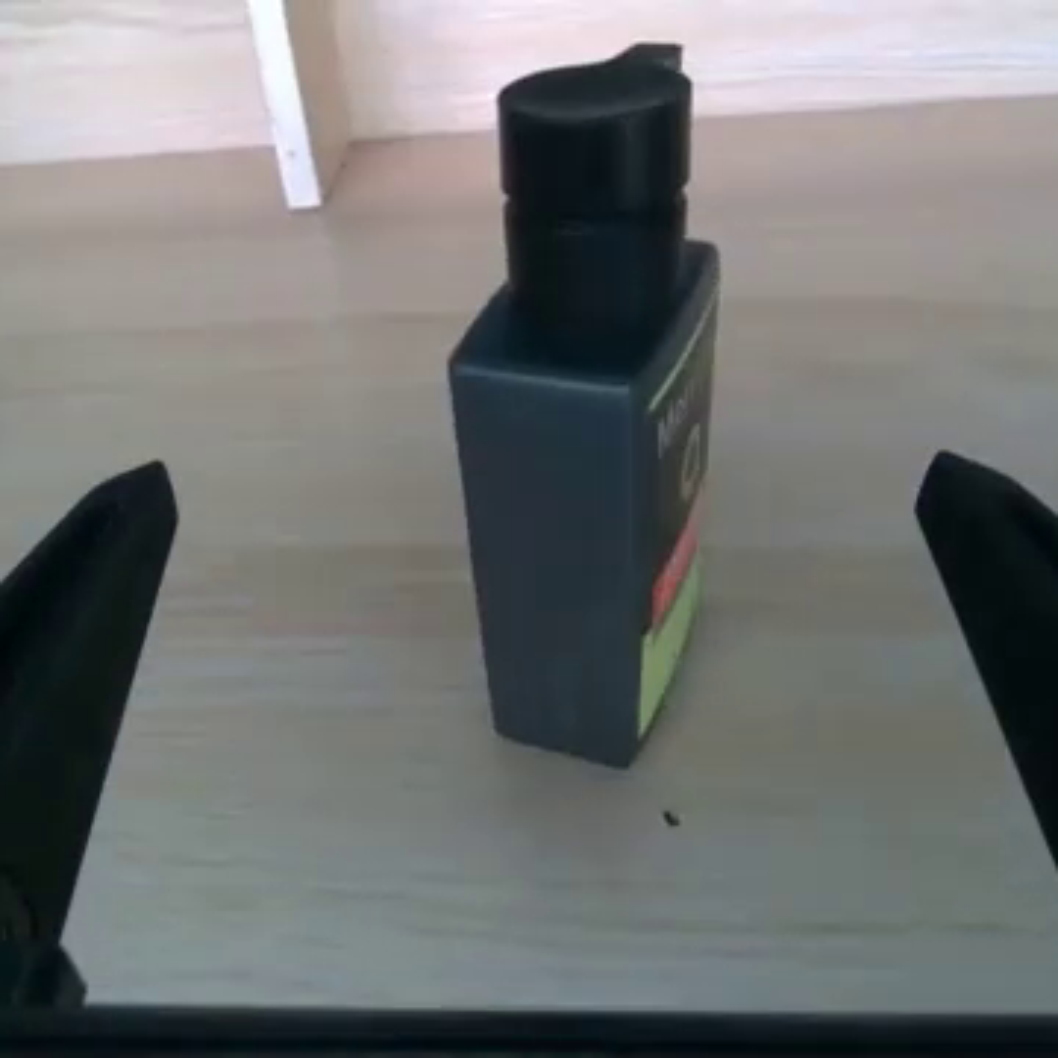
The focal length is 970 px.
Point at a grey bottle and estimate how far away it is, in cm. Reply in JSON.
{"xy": [574, 559], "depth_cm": 18.2}
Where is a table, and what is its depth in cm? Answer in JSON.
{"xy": [1021, 265], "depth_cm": 35.6}
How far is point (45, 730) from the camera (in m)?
0.083
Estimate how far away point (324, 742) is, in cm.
22.9
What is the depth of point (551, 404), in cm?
16.1
